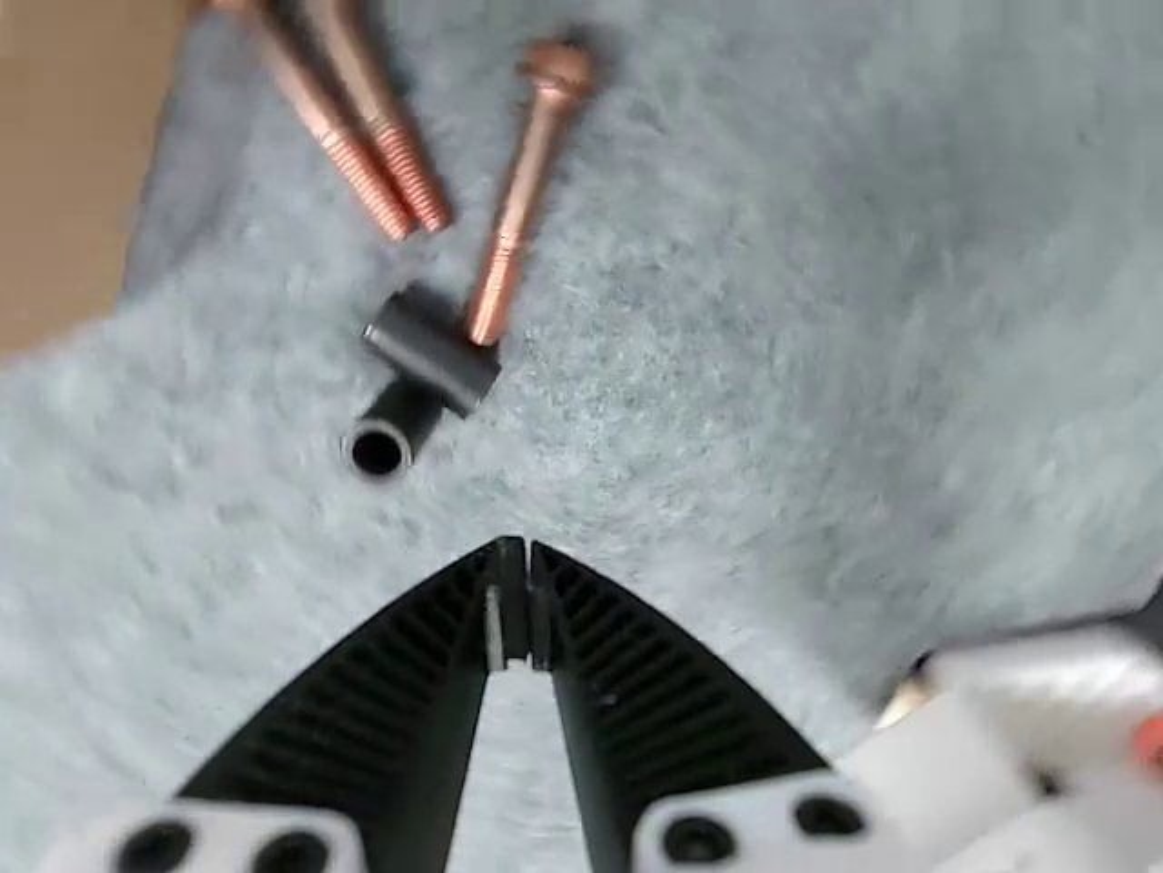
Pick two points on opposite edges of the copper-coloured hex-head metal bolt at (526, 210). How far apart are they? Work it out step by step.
Actual size ≈ 7.1 cm
Endpoints: (501, 334), (562, 43)
Size in pixels = √((562 − 501)² + (334 − 43)²) = 297 px
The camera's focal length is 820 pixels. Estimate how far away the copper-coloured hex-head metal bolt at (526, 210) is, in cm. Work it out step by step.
Depth = focal length × actual size / size in pixels = 820 × 7.1 / 297 = 19.6 cm
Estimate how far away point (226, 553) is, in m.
0.243
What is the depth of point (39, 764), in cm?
28.6
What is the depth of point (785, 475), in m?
0.223
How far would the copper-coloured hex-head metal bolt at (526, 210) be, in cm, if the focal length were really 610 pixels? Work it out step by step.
Depth = focal length × actual size / size in pixels = 610 × 7.1 / 297 = 14.6 cm
